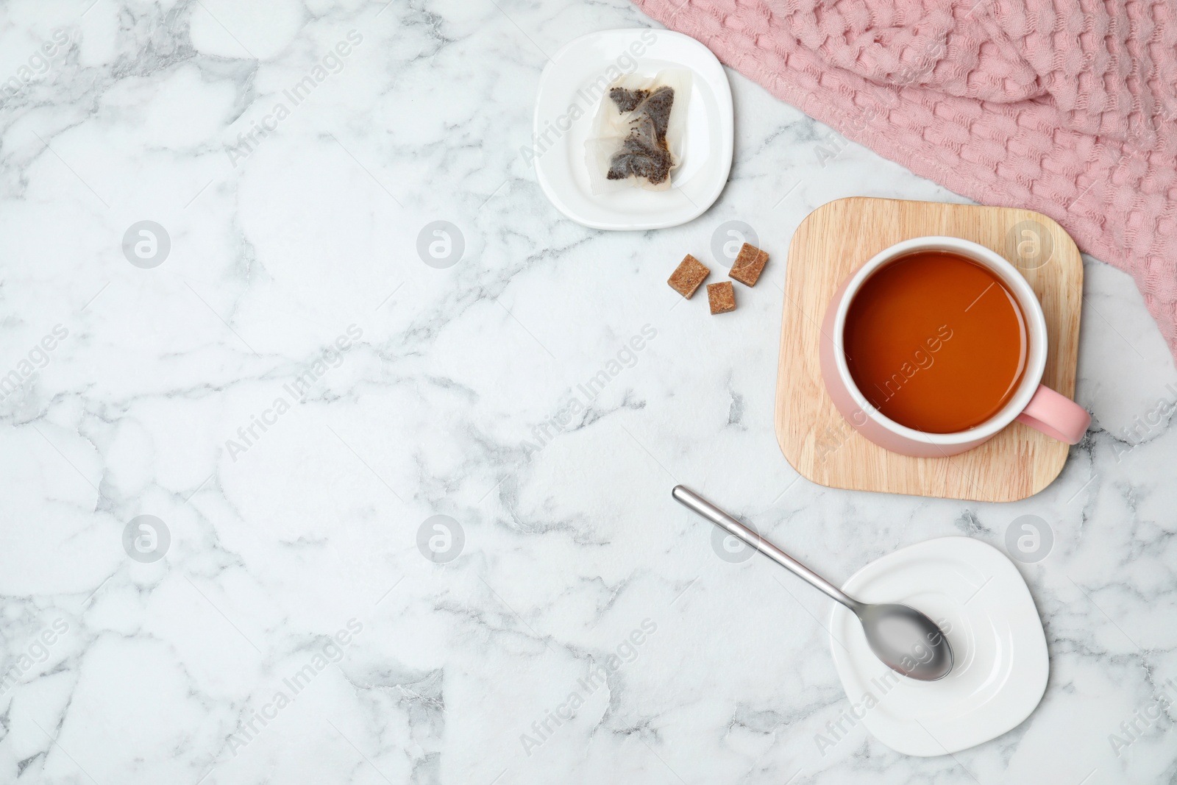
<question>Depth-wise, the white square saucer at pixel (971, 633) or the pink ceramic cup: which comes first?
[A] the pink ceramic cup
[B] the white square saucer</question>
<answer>A</answer>
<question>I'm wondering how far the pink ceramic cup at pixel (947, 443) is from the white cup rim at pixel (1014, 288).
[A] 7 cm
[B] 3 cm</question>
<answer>A</answer>
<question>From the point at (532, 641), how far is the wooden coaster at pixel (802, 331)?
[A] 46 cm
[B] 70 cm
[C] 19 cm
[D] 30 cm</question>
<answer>C</answer>
